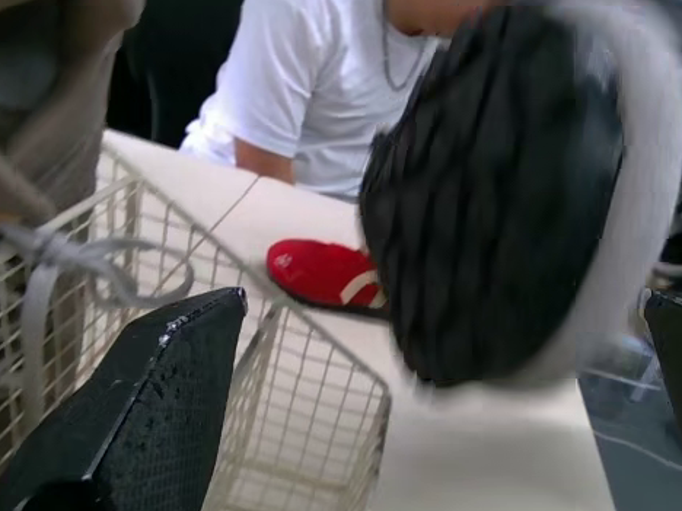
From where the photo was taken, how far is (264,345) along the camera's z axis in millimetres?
263

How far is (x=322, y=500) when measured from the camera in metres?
0.320

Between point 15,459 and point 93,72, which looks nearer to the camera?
point 15,459

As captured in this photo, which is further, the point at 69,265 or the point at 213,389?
the point at 69,265

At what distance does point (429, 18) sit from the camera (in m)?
0.867

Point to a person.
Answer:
[332, 74]

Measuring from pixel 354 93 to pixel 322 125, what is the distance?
74 mm

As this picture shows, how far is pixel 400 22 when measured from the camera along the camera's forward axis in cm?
88.6

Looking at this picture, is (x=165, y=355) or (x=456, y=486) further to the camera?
(x=456, y=486)

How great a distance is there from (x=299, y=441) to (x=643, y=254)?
28.5cm

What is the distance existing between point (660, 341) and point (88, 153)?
0.559 ft

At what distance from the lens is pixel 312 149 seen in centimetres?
96.4

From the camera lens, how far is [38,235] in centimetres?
16.3

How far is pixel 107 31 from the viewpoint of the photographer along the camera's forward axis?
0.159 metres

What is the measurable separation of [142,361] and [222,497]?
0.863 feet

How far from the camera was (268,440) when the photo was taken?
1.139ft

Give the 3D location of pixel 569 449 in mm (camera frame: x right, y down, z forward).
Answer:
(171, 145, 417)

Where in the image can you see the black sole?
[504, 189]

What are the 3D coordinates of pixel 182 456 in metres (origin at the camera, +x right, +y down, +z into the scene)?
(-0.019, 0.025, 0.073)
